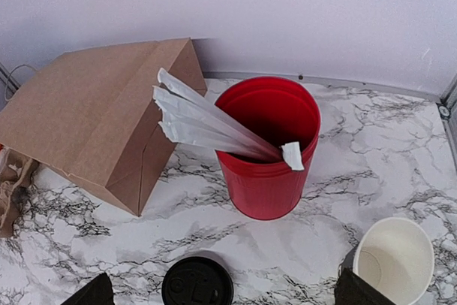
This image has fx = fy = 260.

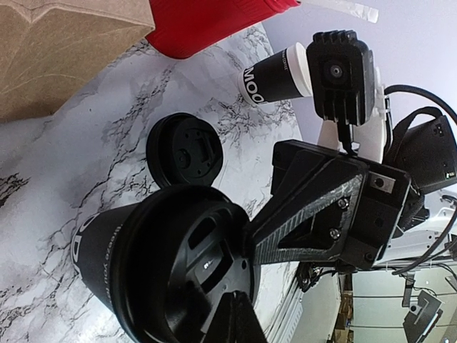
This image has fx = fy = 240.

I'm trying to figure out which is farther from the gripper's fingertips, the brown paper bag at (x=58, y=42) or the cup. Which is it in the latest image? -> cup
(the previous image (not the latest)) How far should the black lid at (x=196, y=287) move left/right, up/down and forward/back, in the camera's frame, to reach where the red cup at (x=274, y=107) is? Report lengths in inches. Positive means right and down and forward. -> (+3.4, -8.2, -0.3)
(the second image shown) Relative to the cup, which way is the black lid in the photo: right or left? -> left
